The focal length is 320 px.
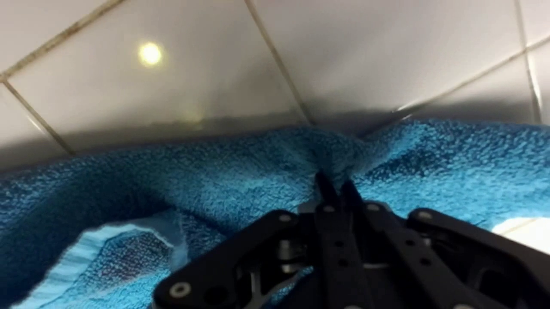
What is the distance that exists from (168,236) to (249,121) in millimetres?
71

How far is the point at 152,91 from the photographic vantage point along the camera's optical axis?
0.149 metres

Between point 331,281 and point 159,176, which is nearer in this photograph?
point 331,281

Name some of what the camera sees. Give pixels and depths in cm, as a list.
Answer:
- crumpled blue towel [240, 184]: 16.2 cm

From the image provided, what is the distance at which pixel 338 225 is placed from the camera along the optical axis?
0.361 ft

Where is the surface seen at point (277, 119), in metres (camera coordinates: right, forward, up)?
(0.000, 0.160, 0.019)

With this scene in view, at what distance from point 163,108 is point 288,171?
68 mm

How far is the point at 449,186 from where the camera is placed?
163 millimetres

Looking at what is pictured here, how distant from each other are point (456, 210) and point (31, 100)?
0.724ft

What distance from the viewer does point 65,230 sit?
0.161 m

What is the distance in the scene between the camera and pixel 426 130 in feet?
0.509

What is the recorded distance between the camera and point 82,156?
0.154 m

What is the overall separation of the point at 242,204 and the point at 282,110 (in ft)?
0.176

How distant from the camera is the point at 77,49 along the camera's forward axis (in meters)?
0.138

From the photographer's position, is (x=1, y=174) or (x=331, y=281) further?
(x=1, y=174)

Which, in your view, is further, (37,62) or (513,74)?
(513,74)

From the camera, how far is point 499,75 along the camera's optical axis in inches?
6.37

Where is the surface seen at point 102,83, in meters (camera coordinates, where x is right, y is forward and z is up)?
(-0.080, 0.145, 0.034)
